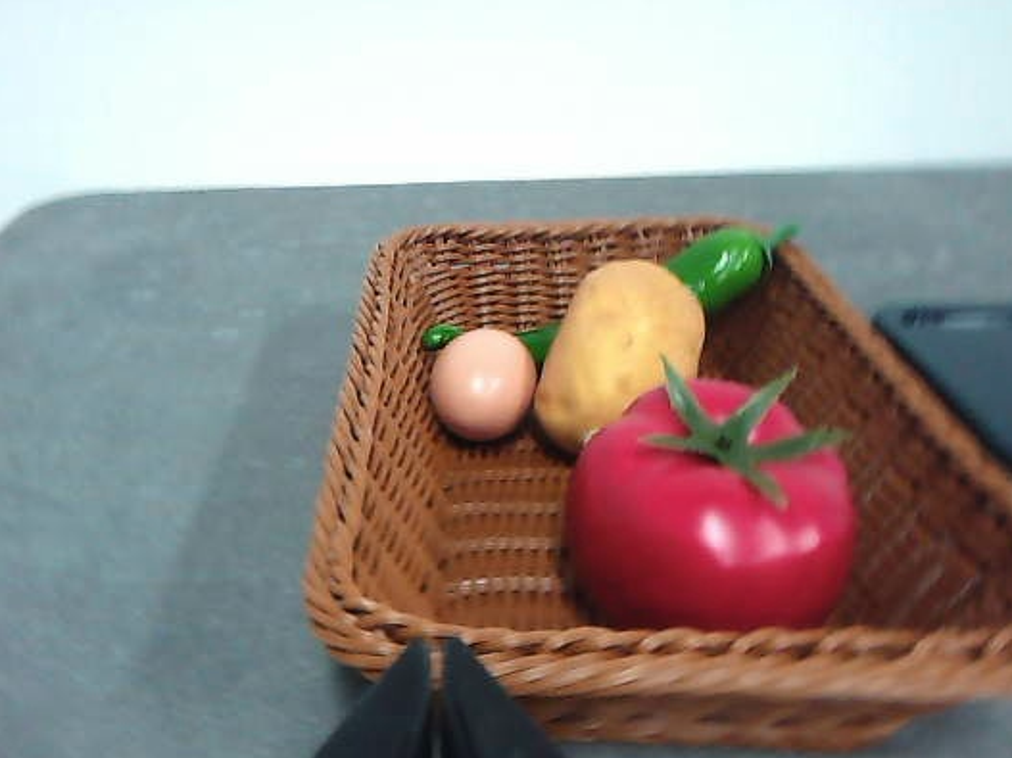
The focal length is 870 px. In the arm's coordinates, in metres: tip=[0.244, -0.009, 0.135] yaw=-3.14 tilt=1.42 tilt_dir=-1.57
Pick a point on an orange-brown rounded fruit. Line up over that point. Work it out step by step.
Orange-brown rounded fruit: pixel (617, 350)
Going straight down, the gripper lands: below the picture
Error right in the picture: about 0.065 m
Error up in the picture: about 0.200 m
Picture right, in the arm's axes = (cos(yaw), sin(yaw)) = (cos(-3.14), sin(-3.14)) = (-1.000, -0.002)
Picture up, in the arm's axes = (-sin(yaw), cos(yaw)) = (0.002, -1.000)
Move = error right * picture right + error up * picture up = 0.065 * (-1.000, -0.002) + 0.200 * (0.002, -1.000) = (-0.065, -0.200) m
Target = tip + move = (0.244, -0.009) + (-0.065, -0.200) = (0.179, -0.209) m
Length of the move = sqrt((-0.065)^2 + (-0.200)^2) = 0.210 m
Lined up before moving (within 0.02 m)? 0.210 >= 0.02, so no
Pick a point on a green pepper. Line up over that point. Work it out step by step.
Green pepper: pixel (717, 265)
Going straight down, the gripper lands: below the picture
Error right in the picture: about 0.124 m
Error up in the picture: about 0.286 m
Picture right, in the arm's axes = (cos(yaw), sin(yaw)) = (cos(-3.14), sin(-3.14)) = (-1.000, -0.002)
Picture up, in the arm's axes = (-sin(yaw), cos(yaw)) = (0.002, -1.000)
Move = error right * picture right + error up * picture up = 0.124 * (-1.000, -0.002) + 0.286 * (0.002, -1.000) = (-0.123, -0.286) m
Target = tip + move = (0.244, -0.009) + (-0.123, -0.286) = (0.121, -0.295) m
Length of the move = sqrt((-0.123)^2 + (-0.286)^2) = 0.311 m
Lined up before moving (within 0.02 m)? 0.311 >= 0.02, so no
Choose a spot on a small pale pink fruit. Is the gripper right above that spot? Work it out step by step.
Small pale pink fruit: pixel (482, 384)
Going straight down, the gripper lands: below the picture
Error right in the picture: about 0.018 m
Error up in the picture: about 0.216 m
Picture right, in the arm's axes = (cos(yaw), sin(yaw)) = (cos(-3.14), sin(-3.14)) = (-1.000, -0.002)
Picture up, in the arm's axes = (-sin(yaw), cos(yaw)) = (0.002, -1.000)
Move = error right * picture right + error up * picture up = 0.018 * (-1.000, -0.002) + 0.216 * (0.002, -1.000) = (-0.018, -0.216) m
Target = tip + move = (0.244, -0.009) + (-0.018, -0.216) = (0.226, -0.225) m
Length of the move = sqrt((-0.018)^2 + (-0.216)^2) = 0.217 m
Lined up (within 0.02 m)? 0.217 >= 0.02, so no
